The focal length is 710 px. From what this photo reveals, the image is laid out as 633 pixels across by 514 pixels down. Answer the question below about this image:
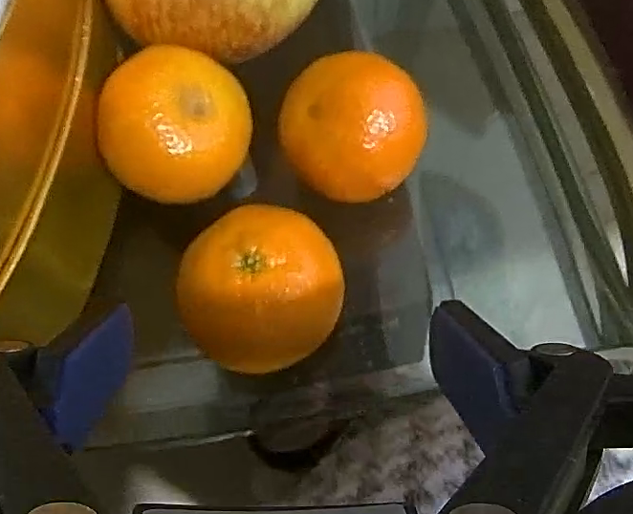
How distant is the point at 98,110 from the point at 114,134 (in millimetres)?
11

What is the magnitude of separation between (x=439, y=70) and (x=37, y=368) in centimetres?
22.2

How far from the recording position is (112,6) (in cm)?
21.7

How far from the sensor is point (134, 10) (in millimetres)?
210

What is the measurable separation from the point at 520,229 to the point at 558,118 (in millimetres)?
56

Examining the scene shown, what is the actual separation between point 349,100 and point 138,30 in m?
0.075

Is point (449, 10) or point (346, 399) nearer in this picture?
point (346, 399)

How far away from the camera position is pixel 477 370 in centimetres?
11.0

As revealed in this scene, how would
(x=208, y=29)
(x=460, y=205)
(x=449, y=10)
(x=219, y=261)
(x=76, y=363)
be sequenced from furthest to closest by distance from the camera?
(x=449, y=10)
(x=460, y=205)
(x=208, y=29)
(x=219, y=261)
(x=76, y=363)

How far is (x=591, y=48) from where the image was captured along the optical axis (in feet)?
0.915

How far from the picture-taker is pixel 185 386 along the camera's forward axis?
0.219 metres

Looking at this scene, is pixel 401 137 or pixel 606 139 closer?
pixel 401 137

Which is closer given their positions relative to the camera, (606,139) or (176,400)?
(176,400)

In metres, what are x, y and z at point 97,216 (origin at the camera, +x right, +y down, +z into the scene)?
(-0.068, -0.012, 0.215)

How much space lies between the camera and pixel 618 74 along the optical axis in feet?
0.887

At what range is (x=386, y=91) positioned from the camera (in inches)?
7.72

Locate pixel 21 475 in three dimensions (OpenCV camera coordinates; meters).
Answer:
(-0.030, 0.023, 0.067)

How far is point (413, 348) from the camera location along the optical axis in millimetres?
223

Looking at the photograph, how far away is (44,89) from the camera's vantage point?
0.176m

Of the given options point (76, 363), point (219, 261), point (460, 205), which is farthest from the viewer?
point (460, 205)

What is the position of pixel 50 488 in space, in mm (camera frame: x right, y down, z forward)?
(-26, 24, 66)

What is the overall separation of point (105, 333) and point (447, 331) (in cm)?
5.9

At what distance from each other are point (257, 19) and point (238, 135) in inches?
1.44
